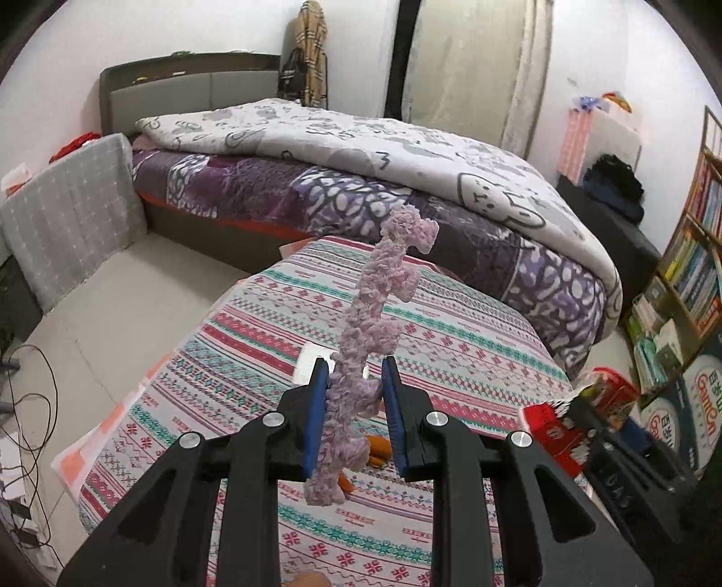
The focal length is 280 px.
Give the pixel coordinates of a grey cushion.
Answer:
[68, 217]

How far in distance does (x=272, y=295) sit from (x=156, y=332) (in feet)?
1.678

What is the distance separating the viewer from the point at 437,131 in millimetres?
1405

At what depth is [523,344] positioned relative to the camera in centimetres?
40.9

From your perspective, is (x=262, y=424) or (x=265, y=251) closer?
(x=262, y=424)

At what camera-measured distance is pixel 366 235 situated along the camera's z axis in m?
0.569

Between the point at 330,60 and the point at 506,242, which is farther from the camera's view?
the point at 330,60

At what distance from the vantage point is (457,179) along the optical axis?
0.541 meters

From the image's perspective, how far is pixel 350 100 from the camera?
7.135 feet

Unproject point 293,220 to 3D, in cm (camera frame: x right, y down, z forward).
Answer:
(-14.3, -18.4, 61.7)

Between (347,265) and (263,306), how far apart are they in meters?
0.174

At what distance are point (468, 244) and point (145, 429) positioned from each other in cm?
60.8

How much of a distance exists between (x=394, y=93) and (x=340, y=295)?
8.078 ft

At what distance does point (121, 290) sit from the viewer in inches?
29.36

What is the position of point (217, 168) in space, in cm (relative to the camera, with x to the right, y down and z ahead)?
(-41.8, -39.4, 69.7)

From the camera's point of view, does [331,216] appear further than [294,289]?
Yes

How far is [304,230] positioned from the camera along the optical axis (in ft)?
2.022

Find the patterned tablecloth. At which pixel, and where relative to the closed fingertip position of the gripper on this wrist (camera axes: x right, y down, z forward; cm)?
(451, 343), offset (14.0, 3.0, 25.2)

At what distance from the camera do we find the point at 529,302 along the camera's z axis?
49.1 cm

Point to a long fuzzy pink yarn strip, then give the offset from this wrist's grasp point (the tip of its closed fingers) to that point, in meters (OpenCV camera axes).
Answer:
(363,313), offset (0.004, -0.028, -0.005)
